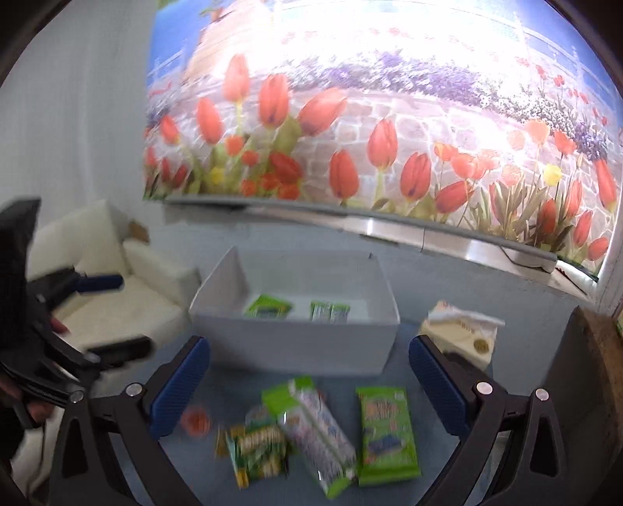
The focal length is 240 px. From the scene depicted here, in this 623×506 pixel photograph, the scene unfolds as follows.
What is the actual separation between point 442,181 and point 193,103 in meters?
0.630

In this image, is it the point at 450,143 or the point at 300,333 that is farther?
the point at 450,143

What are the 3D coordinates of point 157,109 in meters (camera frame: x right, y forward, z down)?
(-0.492, 0.539, -0.520)

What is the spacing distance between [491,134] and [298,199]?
0.431 metres

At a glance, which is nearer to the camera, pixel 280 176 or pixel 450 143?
pixel 450 143

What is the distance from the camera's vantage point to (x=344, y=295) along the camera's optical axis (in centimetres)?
50.5

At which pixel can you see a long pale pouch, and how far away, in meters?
[319,432], 0.220 meters

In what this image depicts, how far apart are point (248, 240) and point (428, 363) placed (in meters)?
0.645

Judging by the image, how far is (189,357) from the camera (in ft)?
0.286

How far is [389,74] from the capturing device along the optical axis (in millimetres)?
308

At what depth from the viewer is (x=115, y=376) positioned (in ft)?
1.808

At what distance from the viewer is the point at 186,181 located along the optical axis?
611 millimetres

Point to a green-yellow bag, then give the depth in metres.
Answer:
[259, 452], 0.198 metres

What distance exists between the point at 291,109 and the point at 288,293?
1.296 feet

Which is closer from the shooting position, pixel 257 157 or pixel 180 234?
pixel 257 157

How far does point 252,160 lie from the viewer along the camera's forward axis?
510 millimetres

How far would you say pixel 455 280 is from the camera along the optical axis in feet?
1.461

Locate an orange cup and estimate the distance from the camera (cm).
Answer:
(197, 422), 25.9 cm

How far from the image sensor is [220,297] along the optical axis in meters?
0.407

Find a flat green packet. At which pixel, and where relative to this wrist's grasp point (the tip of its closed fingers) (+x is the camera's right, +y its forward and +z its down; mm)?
[388, 436], offset (101, 110, 179)

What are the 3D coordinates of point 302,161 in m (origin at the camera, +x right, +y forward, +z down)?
(-0.011, 0.468, -0.225)
